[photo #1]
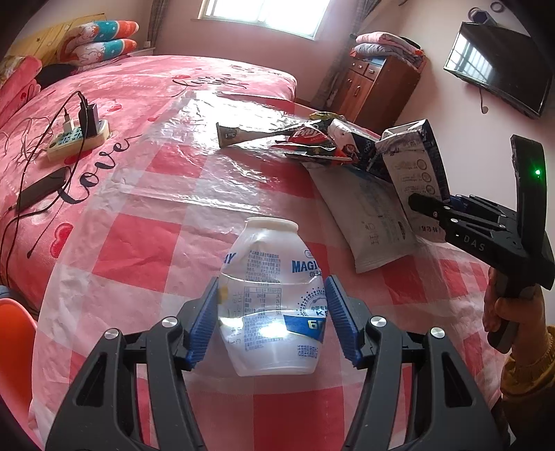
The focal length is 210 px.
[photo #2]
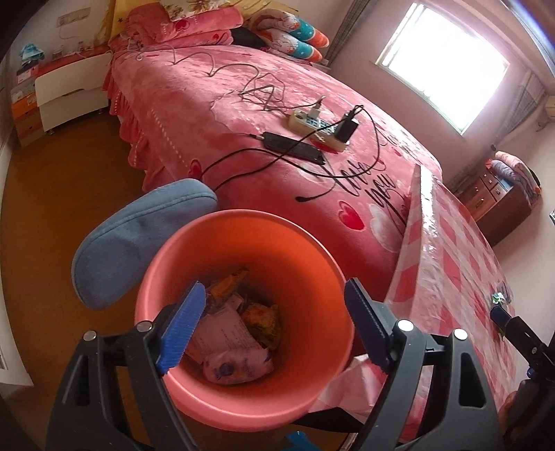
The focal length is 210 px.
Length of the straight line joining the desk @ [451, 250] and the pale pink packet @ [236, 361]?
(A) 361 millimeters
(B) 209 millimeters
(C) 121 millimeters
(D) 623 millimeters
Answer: A
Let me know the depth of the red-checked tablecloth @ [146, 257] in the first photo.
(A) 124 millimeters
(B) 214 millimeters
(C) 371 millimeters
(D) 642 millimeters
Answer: A
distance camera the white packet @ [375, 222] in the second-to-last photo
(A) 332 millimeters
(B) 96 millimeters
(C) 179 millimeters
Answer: C
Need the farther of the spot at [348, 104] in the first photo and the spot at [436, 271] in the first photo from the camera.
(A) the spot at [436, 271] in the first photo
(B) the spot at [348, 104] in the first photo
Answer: B
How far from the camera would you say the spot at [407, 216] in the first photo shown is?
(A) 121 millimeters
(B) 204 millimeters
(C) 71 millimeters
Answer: B
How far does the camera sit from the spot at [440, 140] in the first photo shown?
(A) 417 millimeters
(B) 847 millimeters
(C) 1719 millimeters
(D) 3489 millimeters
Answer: B
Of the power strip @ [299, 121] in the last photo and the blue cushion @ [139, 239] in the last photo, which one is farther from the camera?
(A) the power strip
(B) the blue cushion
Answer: A
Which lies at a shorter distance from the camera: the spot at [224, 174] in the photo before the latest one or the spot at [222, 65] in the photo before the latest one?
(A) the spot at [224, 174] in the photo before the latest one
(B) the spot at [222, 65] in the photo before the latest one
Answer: A
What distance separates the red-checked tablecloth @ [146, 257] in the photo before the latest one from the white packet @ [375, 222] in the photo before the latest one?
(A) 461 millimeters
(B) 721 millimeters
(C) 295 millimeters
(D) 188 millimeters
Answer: D
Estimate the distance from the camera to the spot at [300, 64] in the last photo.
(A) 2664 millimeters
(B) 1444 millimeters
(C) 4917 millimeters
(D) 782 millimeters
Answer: B
